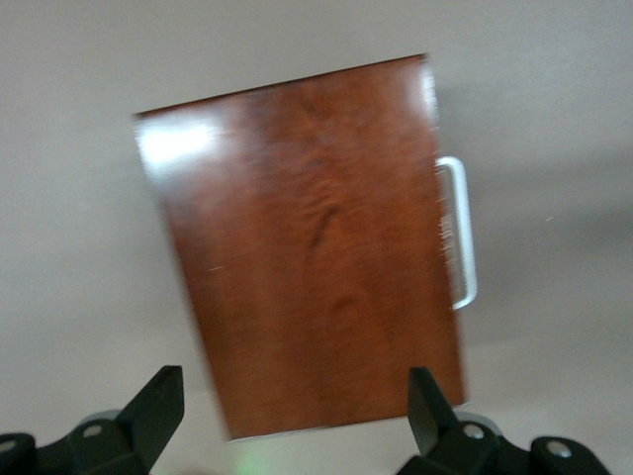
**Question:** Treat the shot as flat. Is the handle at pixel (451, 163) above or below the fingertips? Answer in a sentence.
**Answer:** The handle at pixel (451, 163) appears above the fingertips in the shot.

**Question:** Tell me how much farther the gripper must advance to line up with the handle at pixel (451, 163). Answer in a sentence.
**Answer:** Measured along the approach axis, the fingertips are short of the handle by 24.2 cm.

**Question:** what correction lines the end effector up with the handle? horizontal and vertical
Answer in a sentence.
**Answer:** The sideways and vertical offset from the gripper's axis to the handle is 14.6 cm right and 12.2 cm up.

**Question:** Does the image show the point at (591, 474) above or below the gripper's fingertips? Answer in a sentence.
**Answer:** In the image, the point at (591, 474) is below the gripper's fingertips.

